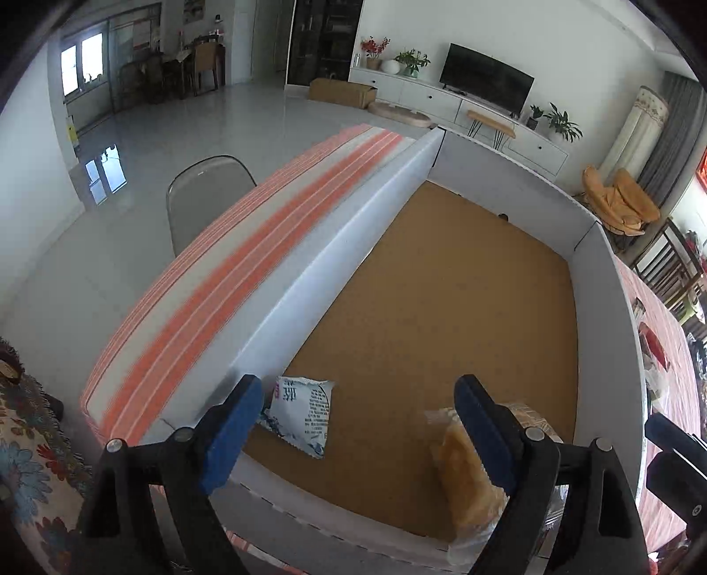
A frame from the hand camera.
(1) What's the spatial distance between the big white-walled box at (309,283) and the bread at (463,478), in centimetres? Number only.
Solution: 15.4
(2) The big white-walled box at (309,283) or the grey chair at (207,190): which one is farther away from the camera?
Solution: grey chair
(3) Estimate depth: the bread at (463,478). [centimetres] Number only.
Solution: 13.2
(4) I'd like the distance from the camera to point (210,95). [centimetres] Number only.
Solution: 232.4
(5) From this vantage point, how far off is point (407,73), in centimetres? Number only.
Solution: 196.3
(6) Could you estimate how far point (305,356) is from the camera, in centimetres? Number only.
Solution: 20.0
